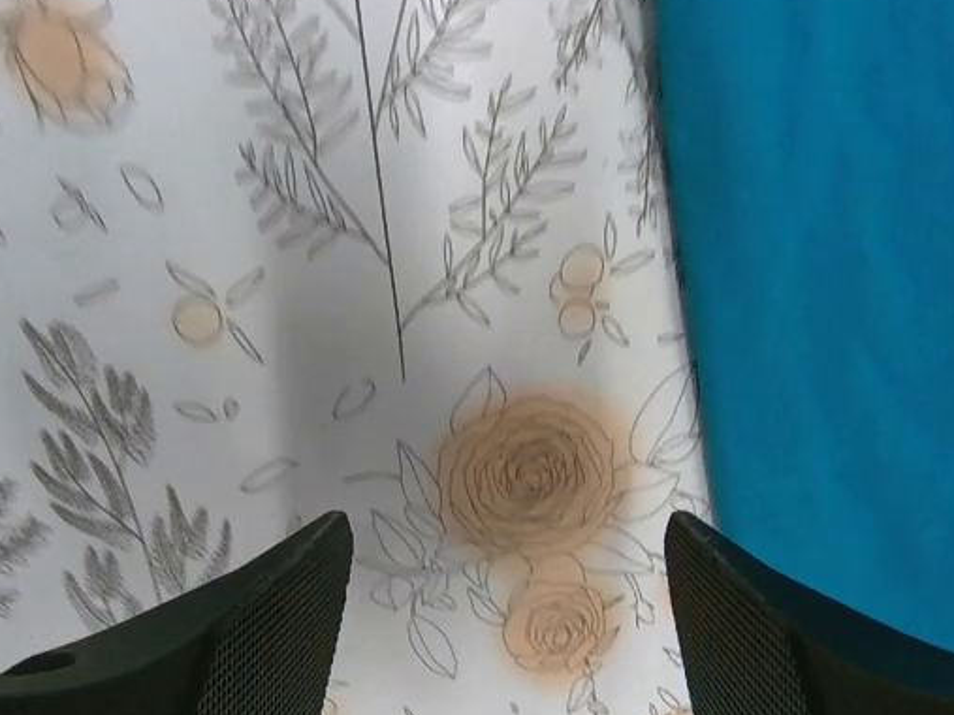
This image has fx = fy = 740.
With respect to the gripper, is the teal-blue t-shirt at (890,140) located on the left or on the right? -> Right
How far forward until the jaws are level with the teal-blue t-shirt at (890,140)? -> 6.1 cm
